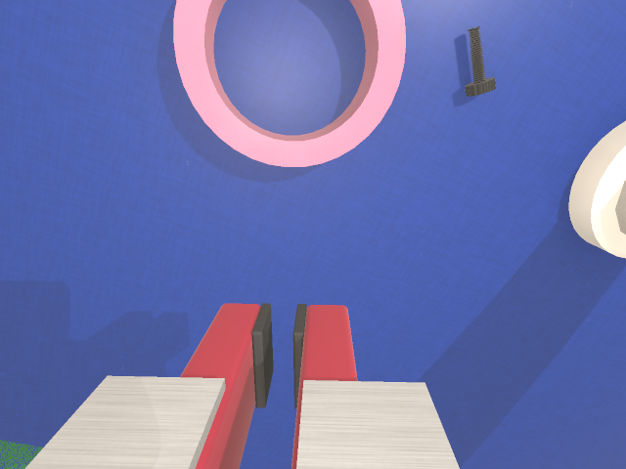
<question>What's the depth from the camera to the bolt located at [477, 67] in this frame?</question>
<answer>17.5 cm</answer>
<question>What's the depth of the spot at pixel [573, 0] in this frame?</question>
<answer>17.6 cm</answer>
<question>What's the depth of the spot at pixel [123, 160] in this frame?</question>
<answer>18.4 cm</answer>
